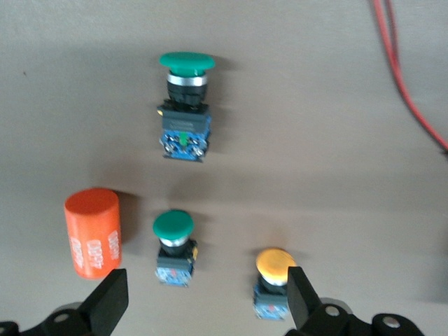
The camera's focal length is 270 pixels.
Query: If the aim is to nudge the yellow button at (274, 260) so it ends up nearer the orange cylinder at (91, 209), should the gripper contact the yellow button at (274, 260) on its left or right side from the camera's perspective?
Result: right
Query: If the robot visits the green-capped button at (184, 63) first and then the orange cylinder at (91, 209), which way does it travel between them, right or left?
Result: left
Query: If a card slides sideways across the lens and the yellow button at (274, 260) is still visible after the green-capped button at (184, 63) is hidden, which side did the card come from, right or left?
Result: left
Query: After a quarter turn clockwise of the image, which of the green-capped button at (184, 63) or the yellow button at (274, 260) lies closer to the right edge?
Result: the green-capped button
